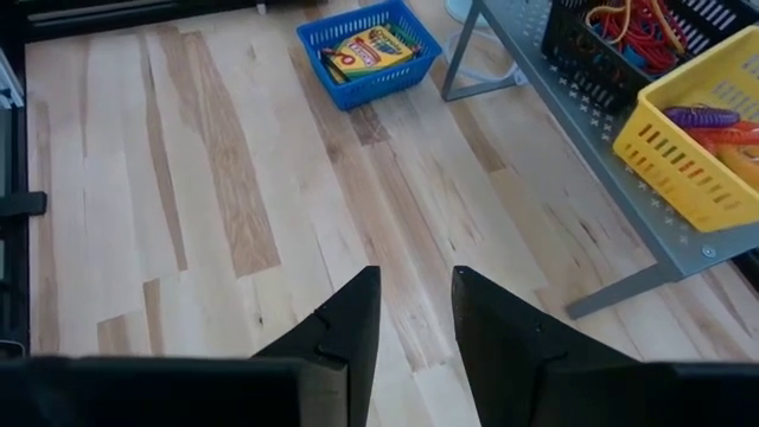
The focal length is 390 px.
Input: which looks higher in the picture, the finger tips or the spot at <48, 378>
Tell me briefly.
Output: The finger tips are higher in the picture.
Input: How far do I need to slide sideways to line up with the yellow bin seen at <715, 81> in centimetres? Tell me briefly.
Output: Roughly 27.9 cm right for the yellow bin seen at <715, 81>.
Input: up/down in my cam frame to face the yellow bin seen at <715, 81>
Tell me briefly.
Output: Nudge it up.
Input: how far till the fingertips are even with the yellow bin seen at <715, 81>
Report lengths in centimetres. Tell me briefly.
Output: I'd say 25.5 cm.
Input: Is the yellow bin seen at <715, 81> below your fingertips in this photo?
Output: No.
